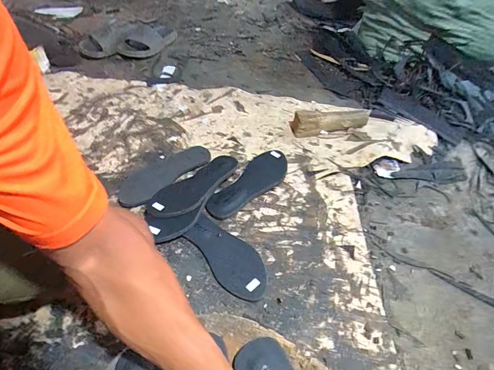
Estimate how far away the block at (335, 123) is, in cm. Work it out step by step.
Opposite edges: (290, 123), (366, 123)
Physical size: about 21.6 cm
Apparent size = 366 - 290 = 76 px
Focal length: about 310 px
Distance = focal length * physical size / apparent size = 310 * 21.6 / 76 = 88.1 cm
